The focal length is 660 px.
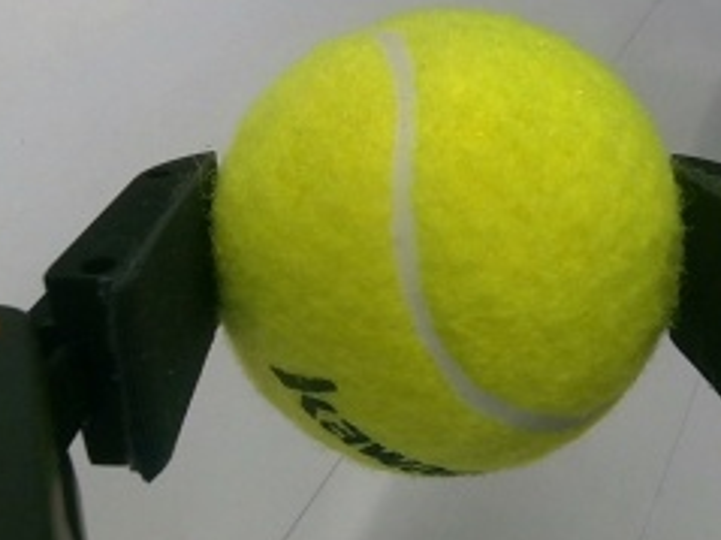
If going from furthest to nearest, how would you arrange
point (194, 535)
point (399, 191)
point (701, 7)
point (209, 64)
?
point (701, 7) > point (209, 64) > point (194, 535) > point (399, 191)

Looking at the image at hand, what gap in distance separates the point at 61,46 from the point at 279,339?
286 millimetres

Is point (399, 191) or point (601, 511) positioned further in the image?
point (601, 511)

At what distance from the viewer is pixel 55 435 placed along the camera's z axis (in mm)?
66

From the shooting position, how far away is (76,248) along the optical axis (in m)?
0.08

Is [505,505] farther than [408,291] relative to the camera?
Yes

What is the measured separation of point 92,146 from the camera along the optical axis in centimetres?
28.2

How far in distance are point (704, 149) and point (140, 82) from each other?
0.888ft

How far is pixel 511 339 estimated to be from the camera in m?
0.08

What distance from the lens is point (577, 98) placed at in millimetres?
86

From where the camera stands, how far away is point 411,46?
0.09m

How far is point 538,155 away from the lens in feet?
0.27

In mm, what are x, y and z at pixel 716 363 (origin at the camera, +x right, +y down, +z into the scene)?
(52, 14, 94)

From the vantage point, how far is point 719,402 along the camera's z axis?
0.754ft

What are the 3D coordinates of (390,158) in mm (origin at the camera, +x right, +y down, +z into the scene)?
(4, -14, 82)

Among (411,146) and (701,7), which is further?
(701,7)

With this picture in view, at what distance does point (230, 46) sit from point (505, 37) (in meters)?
0.26

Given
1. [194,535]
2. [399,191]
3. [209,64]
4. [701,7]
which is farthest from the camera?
[701,7]

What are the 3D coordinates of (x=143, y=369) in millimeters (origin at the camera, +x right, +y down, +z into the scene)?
(-26, 12, 81)

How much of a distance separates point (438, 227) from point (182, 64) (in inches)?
10.68

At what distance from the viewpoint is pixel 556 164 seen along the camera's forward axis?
0.269 feet

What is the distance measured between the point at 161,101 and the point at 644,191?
0.26 metres
